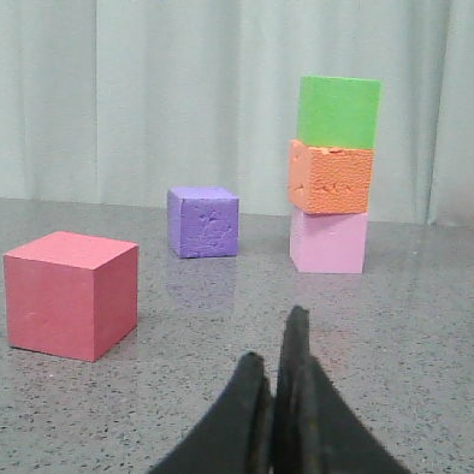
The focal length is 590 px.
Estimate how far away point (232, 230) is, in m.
0.586
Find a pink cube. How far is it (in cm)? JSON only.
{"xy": [71, 283], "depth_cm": 35.1}
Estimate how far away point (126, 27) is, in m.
0.725
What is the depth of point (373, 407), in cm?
33.4
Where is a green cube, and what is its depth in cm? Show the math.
Location: (338, 107)
Opposite edges: (336, 146), (340, 78)
Size in the image = sqrt((340 - 336)**2 + (146 - 78)**2) = 68 px
Actual size ~ 5.8 cm
Depth = focal length * actual size / size in the image = 590 * 5.8 / 68 = 50.3 cm
